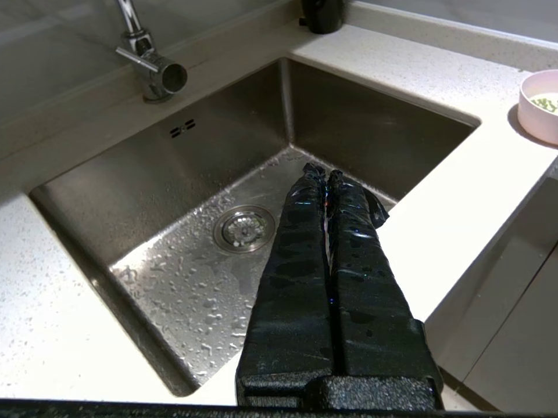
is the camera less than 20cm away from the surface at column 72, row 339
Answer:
No
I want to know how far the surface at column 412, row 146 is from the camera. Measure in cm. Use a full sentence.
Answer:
In this image, the depth of the surface at column 412, row 146 is roughly 62.1cm.
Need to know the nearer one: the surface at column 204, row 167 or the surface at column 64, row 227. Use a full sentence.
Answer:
In this photo, of the surface at column 204, row 167 and the surface at column 64, row 227, the one closer to the camera is the surface at column 64, row 227.
